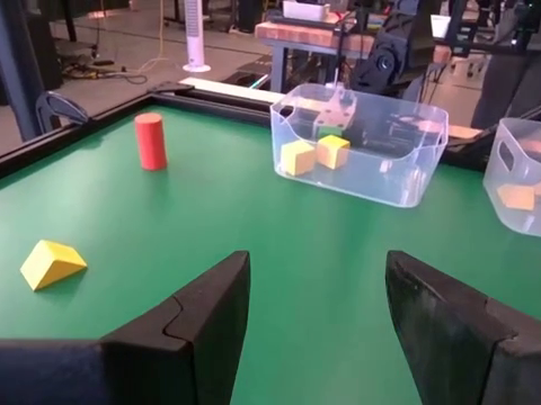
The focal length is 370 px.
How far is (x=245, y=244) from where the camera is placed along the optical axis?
1.111ft

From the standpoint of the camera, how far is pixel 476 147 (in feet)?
1.568

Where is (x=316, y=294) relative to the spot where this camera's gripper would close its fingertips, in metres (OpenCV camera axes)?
(0.021, 0.054, 0.182)

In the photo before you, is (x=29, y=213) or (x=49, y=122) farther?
(x=49, y=122)

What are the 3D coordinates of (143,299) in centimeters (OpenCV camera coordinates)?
(-9.6, 7.4, 28.0)

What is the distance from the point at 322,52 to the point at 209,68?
2540mm

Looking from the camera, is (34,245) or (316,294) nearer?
(316,294)

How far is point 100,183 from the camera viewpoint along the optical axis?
1.359 ft

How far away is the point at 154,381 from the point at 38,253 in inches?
11.78

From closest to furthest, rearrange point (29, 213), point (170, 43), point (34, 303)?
point (34, 303) < point (29, 213) < point (170, 43)

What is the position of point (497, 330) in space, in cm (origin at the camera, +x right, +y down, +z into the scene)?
(3.9, 2.2, 6.0)

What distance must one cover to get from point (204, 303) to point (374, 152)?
0.473m

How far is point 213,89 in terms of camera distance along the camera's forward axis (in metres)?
0.682

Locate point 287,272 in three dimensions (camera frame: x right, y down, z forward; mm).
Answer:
(15, 60, 310)

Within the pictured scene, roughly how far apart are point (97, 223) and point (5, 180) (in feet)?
0.473

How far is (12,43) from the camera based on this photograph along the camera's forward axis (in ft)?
4.921

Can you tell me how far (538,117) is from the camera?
0.431 metres

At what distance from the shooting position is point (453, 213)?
0.398 metres

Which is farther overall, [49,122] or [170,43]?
[170,43]

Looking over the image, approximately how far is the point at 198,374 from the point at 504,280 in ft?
1.099

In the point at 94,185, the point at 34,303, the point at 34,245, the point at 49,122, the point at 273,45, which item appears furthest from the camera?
the point at 273,45

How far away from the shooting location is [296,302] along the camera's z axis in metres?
0.284

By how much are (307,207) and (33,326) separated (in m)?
0.257

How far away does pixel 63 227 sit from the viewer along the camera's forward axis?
0.347 meters

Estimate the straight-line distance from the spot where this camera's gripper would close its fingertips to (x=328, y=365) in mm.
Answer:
159

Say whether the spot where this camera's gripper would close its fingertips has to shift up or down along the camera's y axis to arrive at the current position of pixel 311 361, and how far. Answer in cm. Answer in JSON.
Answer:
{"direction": "down", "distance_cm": 8.6}

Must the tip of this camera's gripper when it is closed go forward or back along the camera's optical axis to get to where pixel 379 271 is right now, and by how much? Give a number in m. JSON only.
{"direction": "forward", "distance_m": 0.206}
